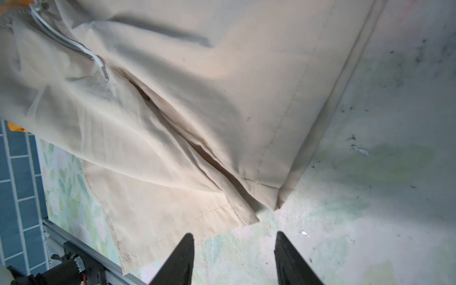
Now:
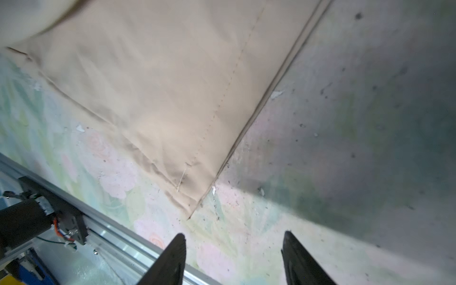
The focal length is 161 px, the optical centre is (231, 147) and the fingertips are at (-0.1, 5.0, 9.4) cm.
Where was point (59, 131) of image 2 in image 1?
[98, 205]
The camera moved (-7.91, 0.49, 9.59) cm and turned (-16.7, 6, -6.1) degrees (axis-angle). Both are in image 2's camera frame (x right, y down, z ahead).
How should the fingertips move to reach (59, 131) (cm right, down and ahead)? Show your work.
In image 1: (98, 205)
Lens distortion: small, but non-square pixels can throw off triangulation
Estimated depth ≈ 21.0 cm
Right of the camera ≈ -22.5 cm
Down from the camera ≈ -1.9 cm
Offset = (right, down, depth) - fingertips = (-22.5, -1.9, 21.0) - (-0.1, 5.0, 9.4) = (-22.4, -6.9, 11.6) cm
Between the fingers? no
